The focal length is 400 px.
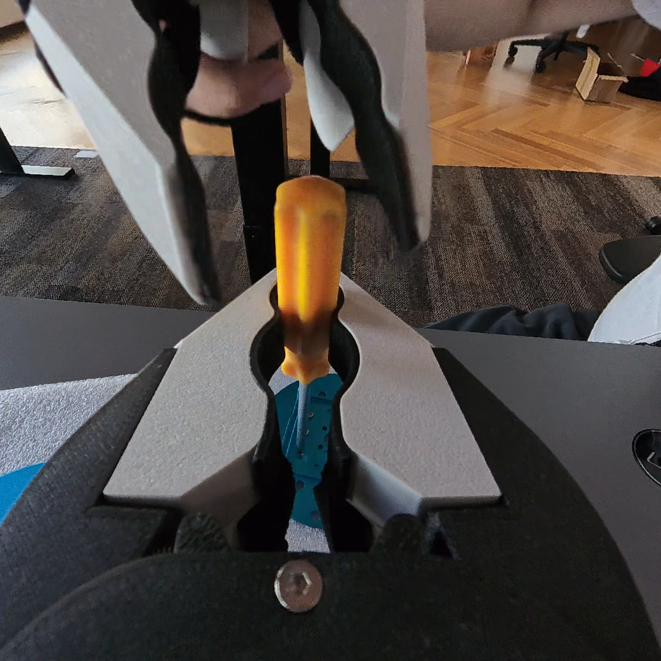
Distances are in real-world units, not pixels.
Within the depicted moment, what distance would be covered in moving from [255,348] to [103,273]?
4.766ft

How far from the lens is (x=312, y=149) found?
4.973 ft

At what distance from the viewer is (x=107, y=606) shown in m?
0.049

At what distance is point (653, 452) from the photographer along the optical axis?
212 mm

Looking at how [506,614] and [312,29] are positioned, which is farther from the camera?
[312,29]

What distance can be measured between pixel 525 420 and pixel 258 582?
203 mm

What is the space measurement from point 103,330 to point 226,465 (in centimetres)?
22.6

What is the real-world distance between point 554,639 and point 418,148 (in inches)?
3.12

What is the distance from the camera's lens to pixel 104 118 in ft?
0.228

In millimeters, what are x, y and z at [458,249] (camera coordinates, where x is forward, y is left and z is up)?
(1471, -467, 306)

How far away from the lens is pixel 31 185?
5.512 feet

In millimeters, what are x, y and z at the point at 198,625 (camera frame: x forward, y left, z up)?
(48, 16, -34)

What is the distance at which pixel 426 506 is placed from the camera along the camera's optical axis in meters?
0.066

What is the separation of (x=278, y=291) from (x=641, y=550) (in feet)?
0.638

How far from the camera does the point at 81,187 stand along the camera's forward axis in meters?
1.672

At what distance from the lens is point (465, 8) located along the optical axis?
24.2 cm

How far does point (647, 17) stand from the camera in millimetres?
246

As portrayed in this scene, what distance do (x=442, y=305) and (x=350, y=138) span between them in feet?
4.162

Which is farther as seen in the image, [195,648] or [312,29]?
[312,29]

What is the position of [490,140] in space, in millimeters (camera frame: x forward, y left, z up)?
(2086, -837, 1012)
